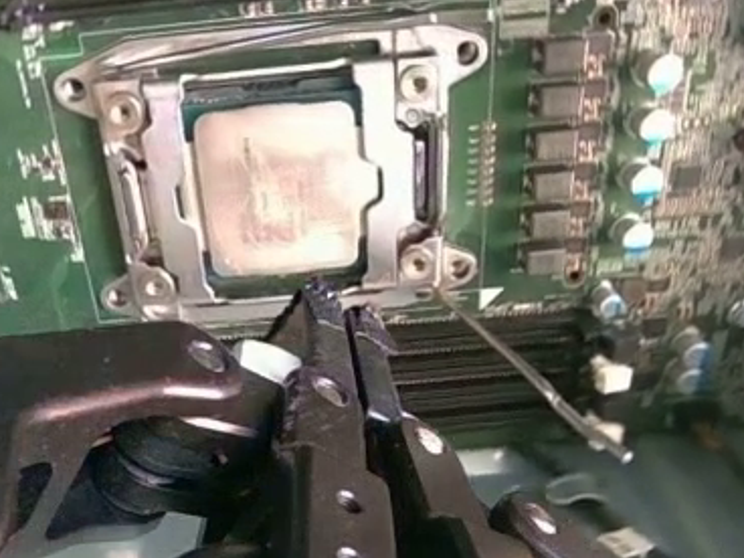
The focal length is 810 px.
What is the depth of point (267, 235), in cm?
20.4
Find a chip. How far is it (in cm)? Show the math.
Pixel: (288, 184)
Edges: (202, 198), (378, 179)
Apparent size = √((378 - 202)² + (198 - 179)²) = 177 px
True size ≈ 4.4 cm
Depth = focal length · true size / apparent size = 810 · 4.4 / 177 = 20.1 cm
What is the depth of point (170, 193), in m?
0.199
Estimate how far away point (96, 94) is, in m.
0.187
